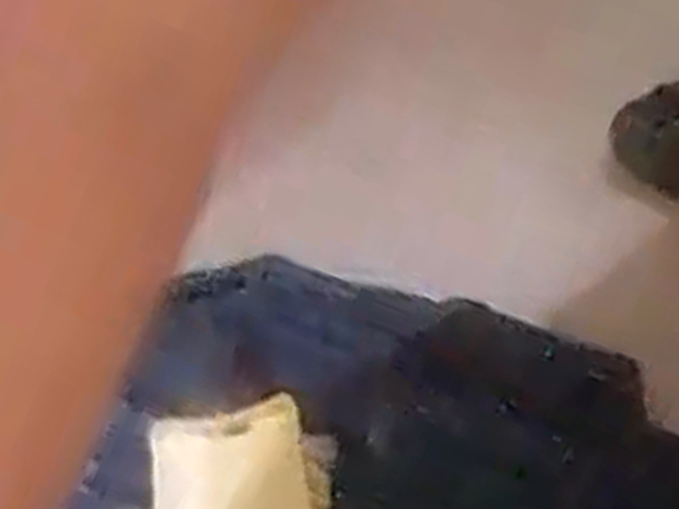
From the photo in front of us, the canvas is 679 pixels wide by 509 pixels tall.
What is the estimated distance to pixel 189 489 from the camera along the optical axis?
426 mm

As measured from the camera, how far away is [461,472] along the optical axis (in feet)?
1.475

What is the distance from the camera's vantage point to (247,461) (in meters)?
0.435

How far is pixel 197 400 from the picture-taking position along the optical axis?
17.80 inches

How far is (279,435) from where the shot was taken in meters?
0.439

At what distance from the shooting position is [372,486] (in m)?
0.442

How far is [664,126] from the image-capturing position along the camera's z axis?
570 millimetres
